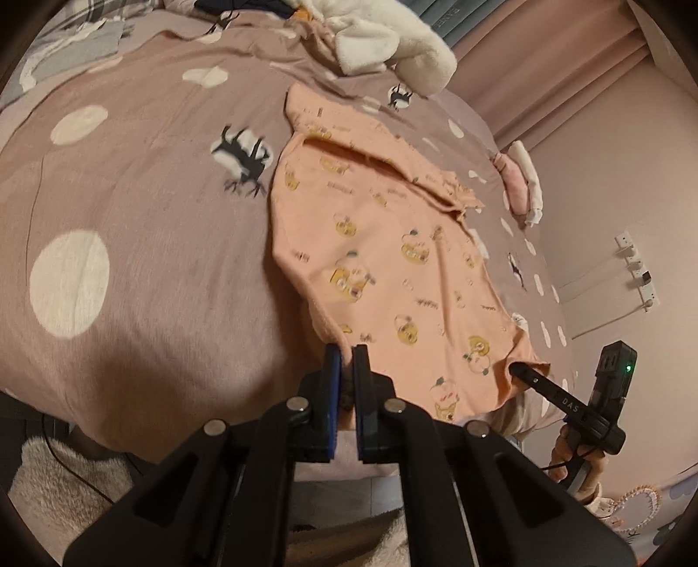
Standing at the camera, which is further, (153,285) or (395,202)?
(395,202)

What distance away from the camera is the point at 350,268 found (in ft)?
0.735

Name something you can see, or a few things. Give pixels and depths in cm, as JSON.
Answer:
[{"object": "mauve dotted bed cover", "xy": [144, 210], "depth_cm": 14.3}, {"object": "small peach garment", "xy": [392, 261], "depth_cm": 26.6}]

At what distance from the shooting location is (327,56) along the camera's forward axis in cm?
46.0

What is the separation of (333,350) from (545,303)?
76.0 cm

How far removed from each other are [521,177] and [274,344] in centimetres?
92.6

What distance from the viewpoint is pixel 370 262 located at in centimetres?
24.3

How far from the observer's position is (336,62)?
0.470m

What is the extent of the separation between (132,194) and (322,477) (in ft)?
0.811

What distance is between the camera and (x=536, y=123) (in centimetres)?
118.9

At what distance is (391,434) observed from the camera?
70 millimetres

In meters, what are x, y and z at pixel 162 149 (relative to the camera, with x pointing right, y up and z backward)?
(-0.166, 0.120, -0.170)

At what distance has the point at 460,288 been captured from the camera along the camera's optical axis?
325 millimetres

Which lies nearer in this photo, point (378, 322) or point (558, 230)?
point (378, 322)

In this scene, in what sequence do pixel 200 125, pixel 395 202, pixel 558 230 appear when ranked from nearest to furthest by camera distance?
pixel 200 125 → pixel 395 202 → pixel 558 230

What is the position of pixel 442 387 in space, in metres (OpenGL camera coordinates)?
(0.084, -0.093, -0.225)

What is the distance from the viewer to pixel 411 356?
0.220 meters

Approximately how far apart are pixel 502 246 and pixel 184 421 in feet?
2.122
